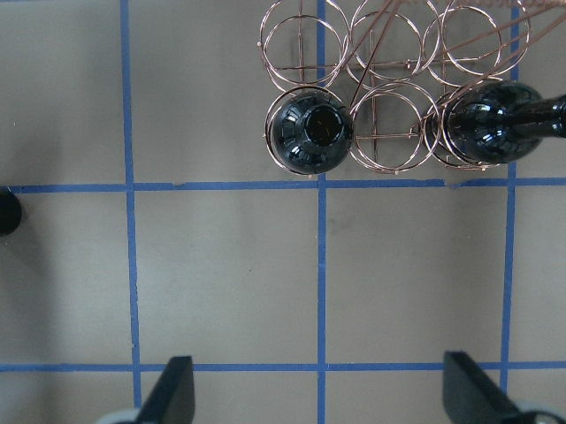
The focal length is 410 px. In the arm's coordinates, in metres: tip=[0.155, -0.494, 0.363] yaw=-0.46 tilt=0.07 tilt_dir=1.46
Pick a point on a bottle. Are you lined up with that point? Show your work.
Bottle: pixel (498, 123)
Going straight down, the gripper lands at: (302, 250)
Offset right in the image ≈ 0.159 m
Offset up in the image ≈ 0.126 m
Image right, in the arm's axes = (cos(yaw), sin(yaw)) = (cos(-0.46), sin(-0.46)) = (0.896, -0.444)
Image up, in the arm's axes = (-sin(yaw), cos(yaw)) = (0.444, 0.896)
Move = offset right × image right + offset up × image up = 0.159 × (0.896, -0.444) + 0.126 × (0.444, 0.896) = (0.198, 0.042) m
Goal = tip + move = (0.155, -0.494) + (0.198, 0.042) = (0.353, -0.452) m
Length of the move = √(0.198² + 0.042²) = 0.202 m
Lined up (within 0.02 m)? 0.202 ≥ 0.02, so no
